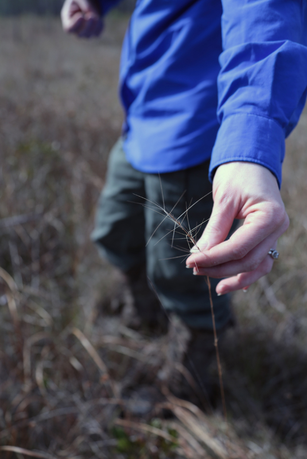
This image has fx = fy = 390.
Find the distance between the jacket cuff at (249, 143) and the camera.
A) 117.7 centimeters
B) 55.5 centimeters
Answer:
B
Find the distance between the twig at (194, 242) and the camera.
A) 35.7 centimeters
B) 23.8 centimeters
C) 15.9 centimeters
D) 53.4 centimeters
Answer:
D
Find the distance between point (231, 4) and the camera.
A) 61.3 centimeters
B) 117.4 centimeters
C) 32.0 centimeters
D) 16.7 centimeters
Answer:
A
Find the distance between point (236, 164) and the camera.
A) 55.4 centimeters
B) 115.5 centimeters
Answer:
A
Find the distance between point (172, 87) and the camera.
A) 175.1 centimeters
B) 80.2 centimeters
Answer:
B
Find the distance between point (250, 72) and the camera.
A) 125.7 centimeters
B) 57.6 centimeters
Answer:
B
